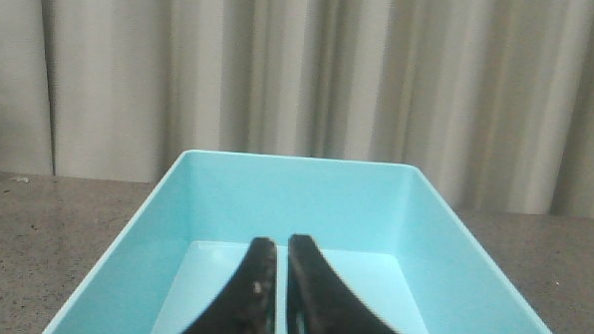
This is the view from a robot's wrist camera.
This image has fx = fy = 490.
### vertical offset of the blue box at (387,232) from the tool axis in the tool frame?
The gripper should go 0.186 meters down.

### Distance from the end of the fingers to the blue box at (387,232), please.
0.420 meters from the fingertips.

